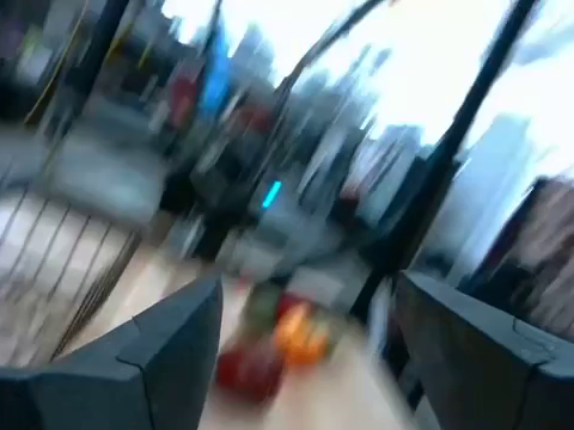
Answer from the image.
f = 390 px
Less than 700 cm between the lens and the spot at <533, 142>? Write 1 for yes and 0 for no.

1

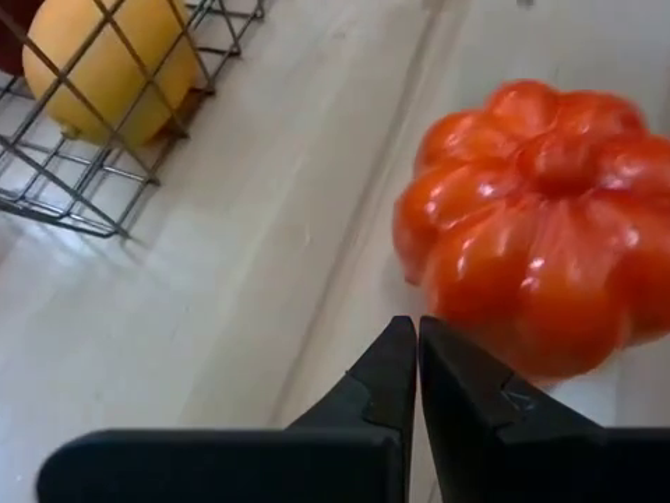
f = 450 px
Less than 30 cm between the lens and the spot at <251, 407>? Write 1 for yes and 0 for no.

1

